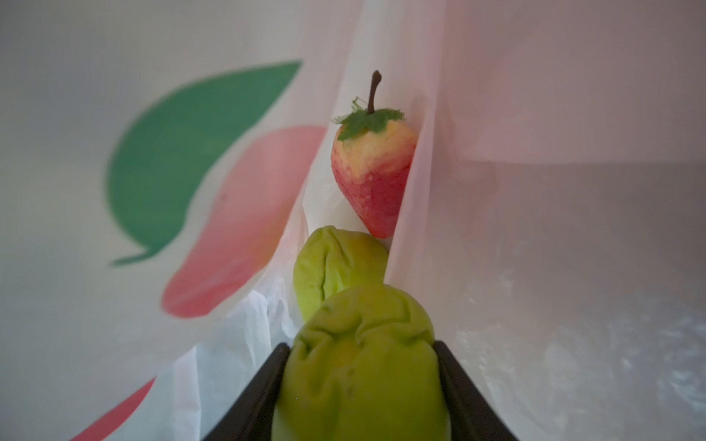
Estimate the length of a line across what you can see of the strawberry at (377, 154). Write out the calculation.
Real span ≈ 4.0 cm
Edge pixels: (333, 143), (411, 163)
Apparent span = √((411 - 333)² + (163 - 143)²) = 81 px
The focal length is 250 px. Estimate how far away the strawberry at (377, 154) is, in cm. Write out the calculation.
Depth = focal length × real span / apparent span = 250 × 4.0 / 81 = 12.3 cm
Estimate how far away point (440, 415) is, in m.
0.073
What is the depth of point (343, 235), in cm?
16.3
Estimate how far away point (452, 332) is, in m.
0.141
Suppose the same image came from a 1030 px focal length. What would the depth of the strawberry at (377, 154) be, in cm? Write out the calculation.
Depth = focal length × real span / apparent span = 1030 × 4.0 / 81 = 50.9 cm
